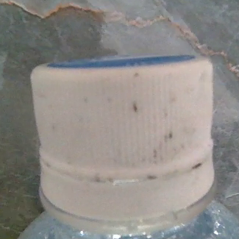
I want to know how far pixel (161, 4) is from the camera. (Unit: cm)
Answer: 8.4 centimetres
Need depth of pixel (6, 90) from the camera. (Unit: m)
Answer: 0.080 metres
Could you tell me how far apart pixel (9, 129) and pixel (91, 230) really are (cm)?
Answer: 3.9 centimetres
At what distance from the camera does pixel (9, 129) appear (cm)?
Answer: 8.3 centimetres
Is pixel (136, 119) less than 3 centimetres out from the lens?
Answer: no
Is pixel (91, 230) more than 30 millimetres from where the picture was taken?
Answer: yes
